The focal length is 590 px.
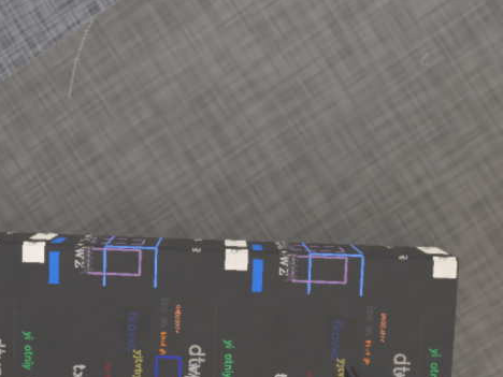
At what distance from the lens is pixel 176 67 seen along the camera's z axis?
0.203 m

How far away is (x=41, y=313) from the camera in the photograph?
189 mm

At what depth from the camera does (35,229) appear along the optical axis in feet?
0.671

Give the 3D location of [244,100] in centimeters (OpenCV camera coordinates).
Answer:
(-0.3, -3.0, 20.5)

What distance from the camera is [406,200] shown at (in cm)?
21.1

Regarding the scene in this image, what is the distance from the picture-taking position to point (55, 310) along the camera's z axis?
0.190m

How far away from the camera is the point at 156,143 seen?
0.205 m

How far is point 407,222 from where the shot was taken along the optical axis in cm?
21.2

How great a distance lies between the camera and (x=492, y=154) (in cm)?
21.2

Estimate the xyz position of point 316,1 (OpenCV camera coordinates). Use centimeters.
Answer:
(2.2, -6.3, 20.4)

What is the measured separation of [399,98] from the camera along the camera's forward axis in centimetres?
20.8
